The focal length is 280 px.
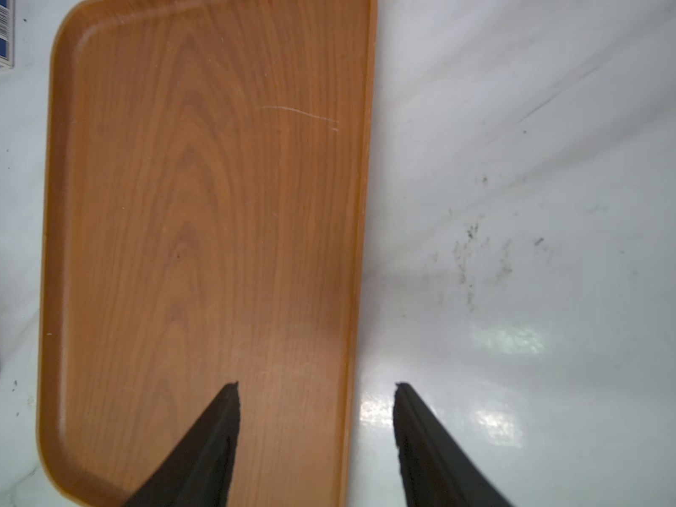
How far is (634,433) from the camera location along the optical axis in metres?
0.121

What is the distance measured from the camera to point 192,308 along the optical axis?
0.162 m

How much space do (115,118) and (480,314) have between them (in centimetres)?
24.1

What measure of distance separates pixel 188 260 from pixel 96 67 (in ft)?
0.477

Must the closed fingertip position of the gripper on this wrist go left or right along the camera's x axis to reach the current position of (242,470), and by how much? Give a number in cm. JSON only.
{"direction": "left", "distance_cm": 4.8}

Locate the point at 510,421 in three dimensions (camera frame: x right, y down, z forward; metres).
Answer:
(0.073, 0.067, 0.131)

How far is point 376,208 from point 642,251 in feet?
0.331

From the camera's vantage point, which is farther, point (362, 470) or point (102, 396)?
point (102, 396)

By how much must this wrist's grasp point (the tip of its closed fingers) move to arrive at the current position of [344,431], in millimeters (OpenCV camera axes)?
(9, 35, 47)

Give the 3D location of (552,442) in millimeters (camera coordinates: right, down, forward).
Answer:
(88, 72, 127)

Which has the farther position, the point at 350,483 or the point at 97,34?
the point at 97,34

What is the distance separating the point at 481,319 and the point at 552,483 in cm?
6.7

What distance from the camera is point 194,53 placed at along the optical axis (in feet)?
0.516

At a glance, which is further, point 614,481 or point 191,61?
point 191,61

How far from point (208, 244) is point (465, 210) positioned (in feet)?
0.442

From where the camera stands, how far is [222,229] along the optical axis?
15.5 centimetres

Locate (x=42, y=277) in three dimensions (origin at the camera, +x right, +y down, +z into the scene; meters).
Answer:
(-0.209, 0.016, 0.185)

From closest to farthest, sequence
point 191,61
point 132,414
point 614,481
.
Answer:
point 614,481
point 191,61
point 132,414

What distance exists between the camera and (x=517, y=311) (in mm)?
128

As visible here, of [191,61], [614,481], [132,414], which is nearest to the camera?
[614,481]

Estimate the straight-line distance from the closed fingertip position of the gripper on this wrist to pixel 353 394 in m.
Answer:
0.053

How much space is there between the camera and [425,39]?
129 mm

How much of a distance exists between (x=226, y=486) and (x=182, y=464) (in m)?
0.029

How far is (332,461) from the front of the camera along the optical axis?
148 millimetres

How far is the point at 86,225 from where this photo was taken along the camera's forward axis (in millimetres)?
184

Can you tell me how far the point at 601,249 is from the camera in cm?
12.0

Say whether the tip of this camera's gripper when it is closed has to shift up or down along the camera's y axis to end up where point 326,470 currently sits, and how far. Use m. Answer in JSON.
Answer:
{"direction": "down", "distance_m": 0.056}
